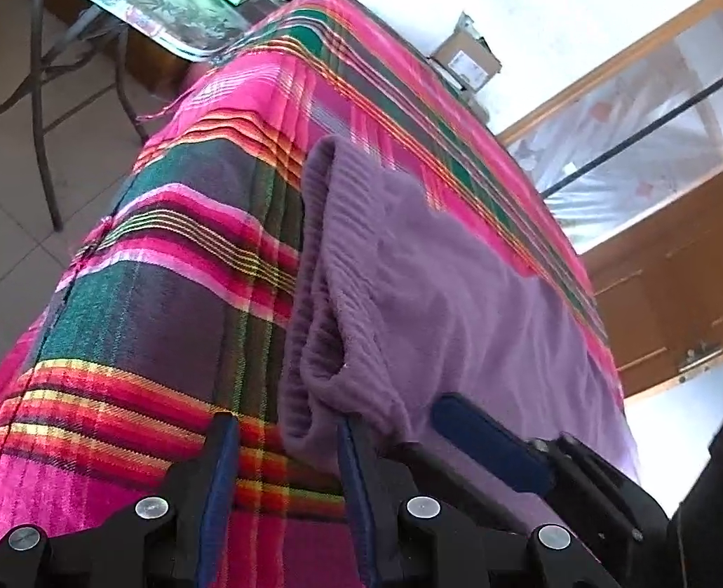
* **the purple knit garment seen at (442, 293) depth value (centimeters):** 20.1
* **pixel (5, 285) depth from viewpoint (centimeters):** 61.4
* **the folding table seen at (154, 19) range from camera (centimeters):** 38.6
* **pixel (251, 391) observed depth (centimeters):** 13.5
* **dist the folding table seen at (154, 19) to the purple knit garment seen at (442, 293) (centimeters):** 45.5
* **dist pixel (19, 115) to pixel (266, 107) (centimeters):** 100.0
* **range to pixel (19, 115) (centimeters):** 74.7
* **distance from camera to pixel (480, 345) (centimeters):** 23.0
